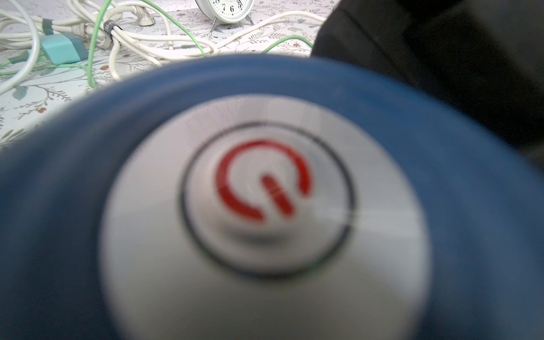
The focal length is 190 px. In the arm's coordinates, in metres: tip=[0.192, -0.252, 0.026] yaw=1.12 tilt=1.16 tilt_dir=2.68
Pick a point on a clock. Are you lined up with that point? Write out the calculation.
Clock: at (223, 11)
Going straight down, the gripper lands at: (258, 285)
Gap right in the image ≈ -0.060 m
Gap up in the image ≈ 0.397 m
Image right, in the arm's axes = (cos(yaw), sin(yaw)) = (cos(1.12), sin(1.12)) = (0.436, 0.900)
Image up, in the arm's axes = (-sin(yaw), cos(yaw)) = (-0.900, 0.436)
Move = gap right · image right + gap up · image up = -0.060 · (0.436, 0.900) + 0.397 · (-0.900, 0.436) = (-0.383, 0.119) m
New position = tip + move = (0.192, -0.252) + (-0.383, 0.119) = (-0.191, -0.133) m
Length of the move = √((-0.383)² + 0.119²) = 0.401 m
Lined up (within 0.02 m)? 0.401 ≥ 0.02, so no
